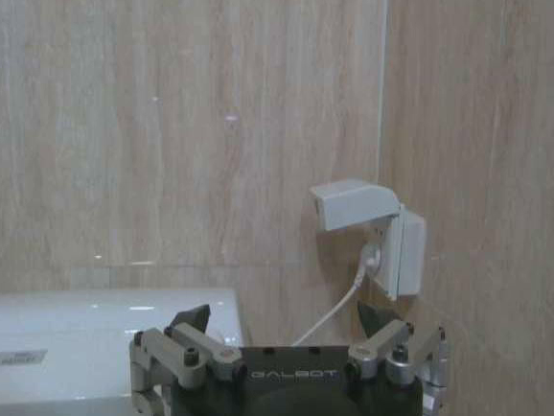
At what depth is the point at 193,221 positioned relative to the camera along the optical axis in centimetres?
53.1

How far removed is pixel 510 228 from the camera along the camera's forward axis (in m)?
0.33

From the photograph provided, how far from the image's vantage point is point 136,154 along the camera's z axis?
0.51 meters

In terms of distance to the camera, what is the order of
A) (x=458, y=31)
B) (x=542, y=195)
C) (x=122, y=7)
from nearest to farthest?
(x=542, y=195) → (x=458, y=31) → (x=122, y=7)

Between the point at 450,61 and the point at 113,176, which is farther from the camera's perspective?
the point at 113,176

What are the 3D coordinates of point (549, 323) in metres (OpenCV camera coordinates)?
(0.253, 0.080, 0.288)

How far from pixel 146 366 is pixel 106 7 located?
47.2 centimetres

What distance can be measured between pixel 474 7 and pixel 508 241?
21.8cm

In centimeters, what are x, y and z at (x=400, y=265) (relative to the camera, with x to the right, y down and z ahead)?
(18.1, 6.3, 45.8)

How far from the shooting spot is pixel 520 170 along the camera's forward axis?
1.048ft

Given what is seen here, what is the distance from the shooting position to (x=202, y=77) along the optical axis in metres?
0.49

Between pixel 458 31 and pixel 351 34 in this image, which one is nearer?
pixel 458 31

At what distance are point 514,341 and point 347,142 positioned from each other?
0.999ft

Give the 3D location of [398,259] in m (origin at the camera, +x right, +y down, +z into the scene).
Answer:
(0.177, 0.056, 0.454)

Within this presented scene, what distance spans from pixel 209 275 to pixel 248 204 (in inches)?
4.55

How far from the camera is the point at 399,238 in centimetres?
44.5

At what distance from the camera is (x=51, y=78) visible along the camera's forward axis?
47.4cm

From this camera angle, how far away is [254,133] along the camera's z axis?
19.93 inches

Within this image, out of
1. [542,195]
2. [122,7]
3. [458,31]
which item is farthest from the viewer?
[122,7]

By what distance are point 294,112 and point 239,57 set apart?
0.11m

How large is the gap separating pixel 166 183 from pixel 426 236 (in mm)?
412

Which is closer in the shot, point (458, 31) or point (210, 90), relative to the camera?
point (458, 31)

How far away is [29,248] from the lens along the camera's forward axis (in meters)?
0.50
